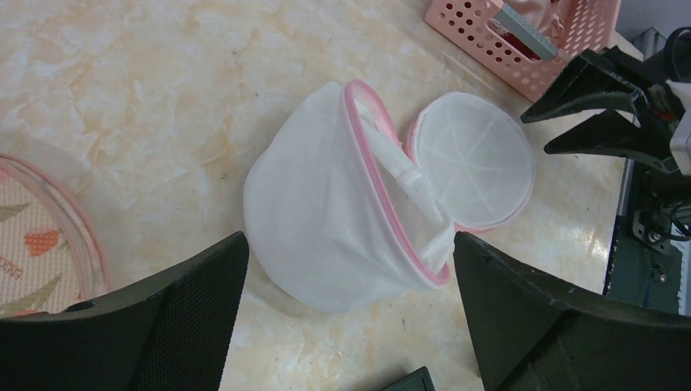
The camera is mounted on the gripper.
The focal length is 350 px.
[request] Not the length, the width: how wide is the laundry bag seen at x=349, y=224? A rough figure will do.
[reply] about 0.15 m
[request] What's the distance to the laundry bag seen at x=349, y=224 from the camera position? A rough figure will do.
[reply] about 0.21 m
